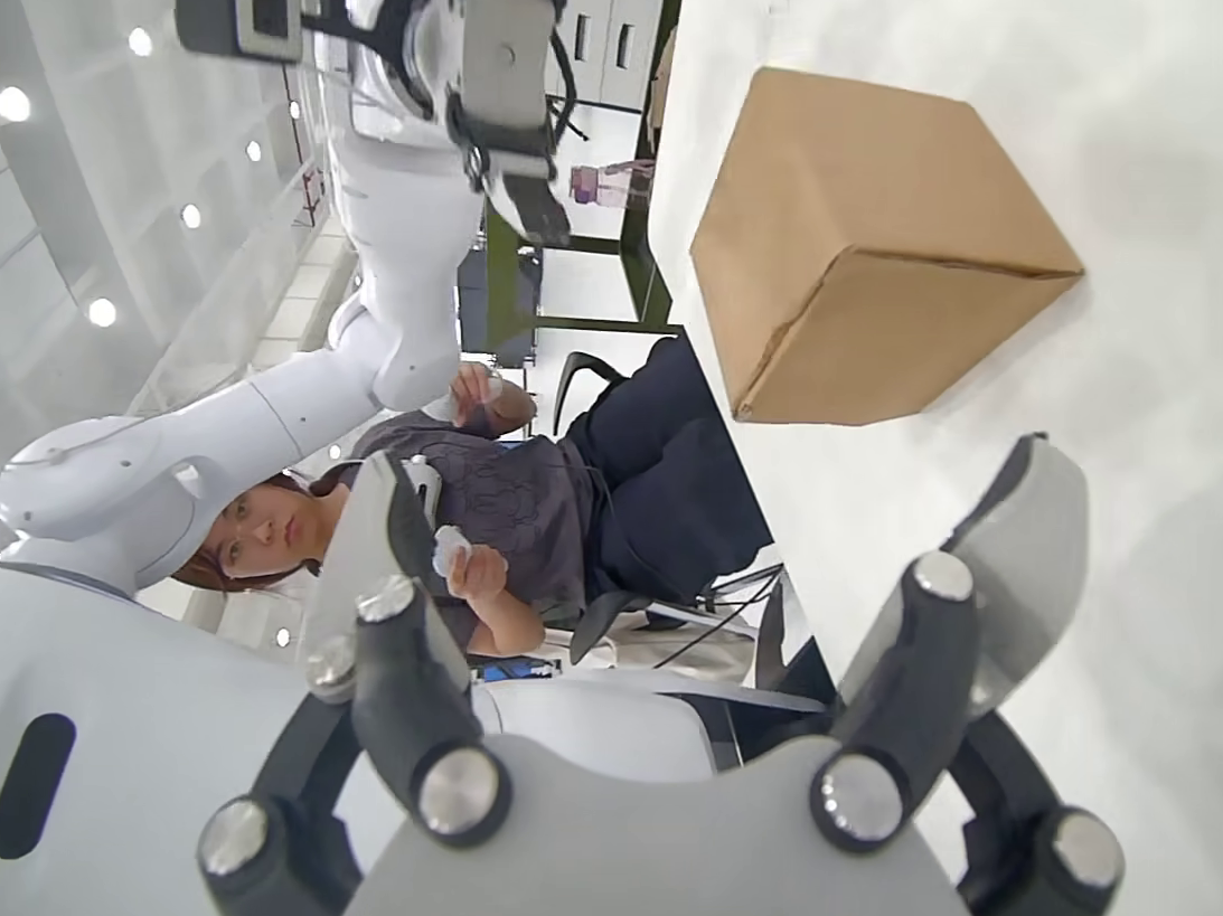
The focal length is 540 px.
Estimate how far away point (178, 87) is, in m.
4.466
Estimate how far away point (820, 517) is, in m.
0.285
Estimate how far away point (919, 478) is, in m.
0.211
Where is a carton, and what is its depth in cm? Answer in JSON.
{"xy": [867, 249], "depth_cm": 12.7}
